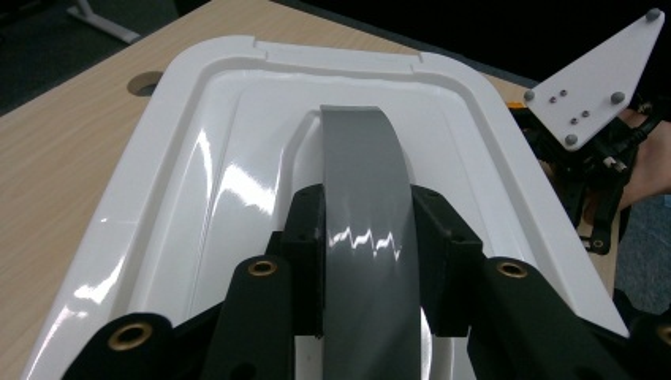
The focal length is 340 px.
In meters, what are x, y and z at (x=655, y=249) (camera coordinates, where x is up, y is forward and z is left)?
(-0.180, 1.020, -0.966)

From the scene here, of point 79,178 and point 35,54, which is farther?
point 35,54

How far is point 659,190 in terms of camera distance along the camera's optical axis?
0.246 metres

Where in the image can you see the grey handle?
(363,167)

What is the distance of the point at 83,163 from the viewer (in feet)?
1.101

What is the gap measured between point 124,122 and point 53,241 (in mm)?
146

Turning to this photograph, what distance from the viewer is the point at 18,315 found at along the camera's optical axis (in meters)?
0.248

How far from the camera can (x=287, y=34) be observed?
1.625 ft

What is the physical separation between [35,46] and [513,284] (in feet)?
7.470

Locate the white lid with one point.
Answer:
[206,167]

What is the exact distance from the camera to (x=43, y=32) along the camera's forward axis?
1725 mm

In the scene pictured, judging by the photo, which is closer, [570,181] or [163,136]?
[163,136]

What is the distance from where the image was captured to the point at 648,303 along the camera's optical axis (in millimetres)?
918

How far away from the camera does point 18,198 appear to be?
30.9cm

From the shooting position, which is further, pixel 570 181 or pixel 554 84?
pixel 570 181

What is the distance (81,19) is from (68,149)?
1.949 meters

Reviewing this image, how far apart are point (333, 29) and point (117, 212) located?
0.478m

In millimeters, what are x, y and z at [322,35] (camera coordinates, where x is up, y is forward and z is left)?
(224, 497, 17)

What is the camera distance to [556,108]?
0.228m
